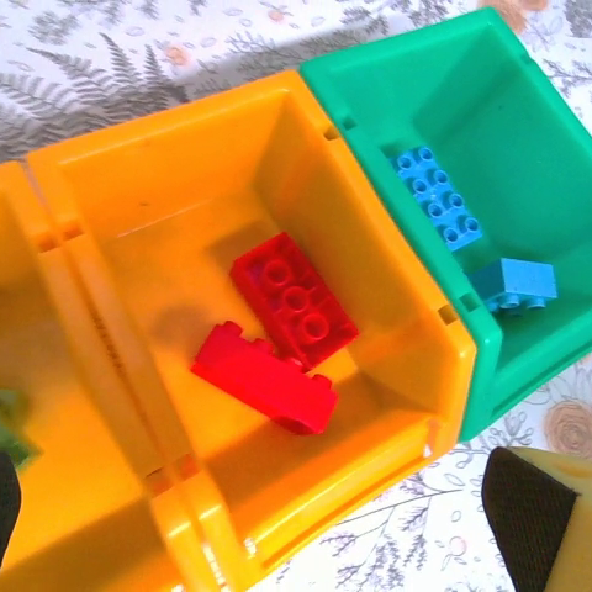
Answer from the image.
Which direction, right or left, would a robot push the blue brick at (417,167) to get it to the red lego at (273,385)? left
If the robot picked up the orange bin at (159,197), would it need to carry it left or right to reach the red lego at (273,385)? right
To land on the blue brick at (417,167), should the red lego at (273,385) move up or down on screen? up
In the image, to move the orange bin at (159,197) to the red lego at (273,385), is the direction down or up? down
